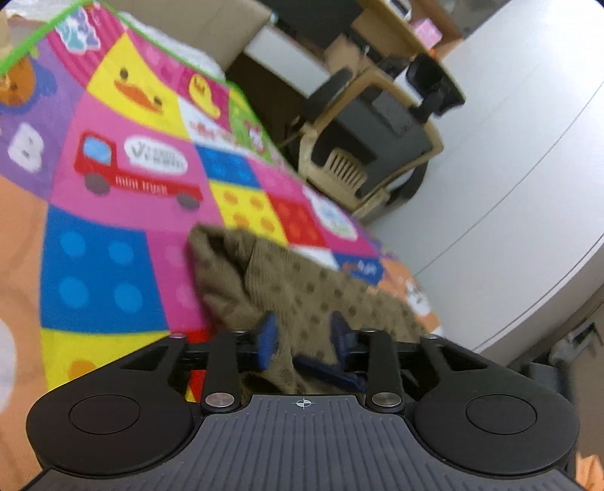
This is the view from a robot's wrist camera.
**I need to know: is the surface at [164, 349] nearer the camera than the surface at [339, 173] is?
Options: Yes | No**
Yes

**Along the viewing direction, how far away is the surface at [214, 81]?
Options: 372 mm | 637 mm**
637 mm

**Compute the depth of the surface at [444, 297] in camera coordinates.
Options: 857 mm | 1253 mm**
857 mm

